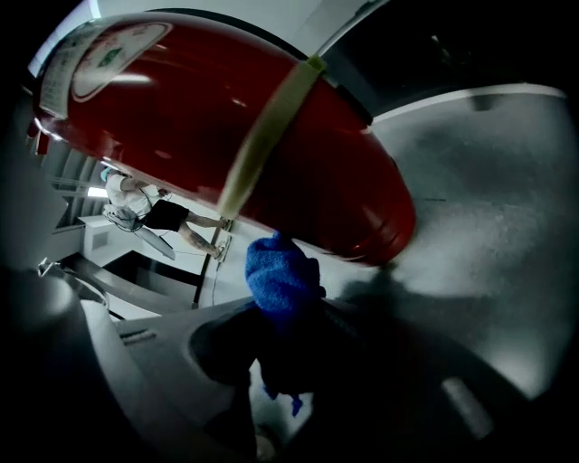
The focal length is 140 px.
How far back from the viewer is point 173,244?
335.5 cm

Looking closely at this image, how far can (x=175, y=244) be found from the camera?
338.5 cm

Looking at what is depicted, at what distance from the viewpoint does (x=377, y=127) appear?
20.8 centimetres

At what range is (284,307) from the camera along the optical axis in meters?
0.083

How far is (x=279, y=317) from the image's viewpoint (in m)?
0.082
